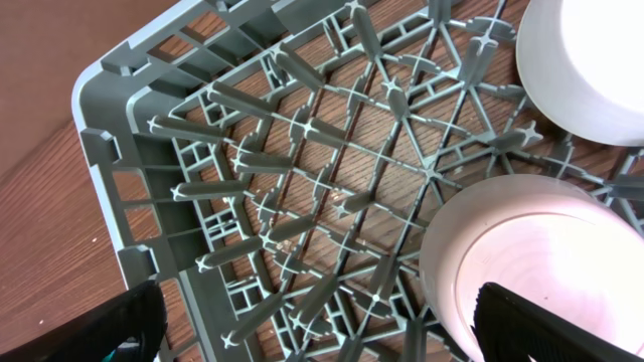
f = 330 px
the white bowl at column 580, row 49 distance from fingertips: 17.4 centimetres
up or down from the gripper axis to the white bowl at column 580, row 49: up
